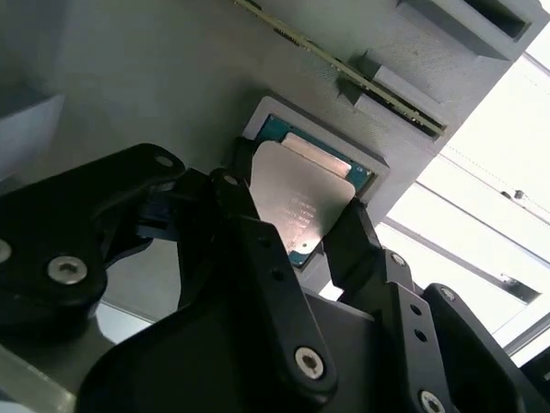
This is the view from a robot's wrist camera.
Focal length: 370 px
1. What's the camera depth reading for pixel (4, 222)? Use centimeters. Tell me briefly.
The depth is 6.4 centimeters.
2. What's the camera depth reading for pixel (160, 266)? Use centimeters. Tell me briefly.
The depth is 18.0 centimeters.
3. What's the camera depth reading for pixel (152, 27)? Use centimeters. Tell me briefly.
The depth is 12.8 centimeters.
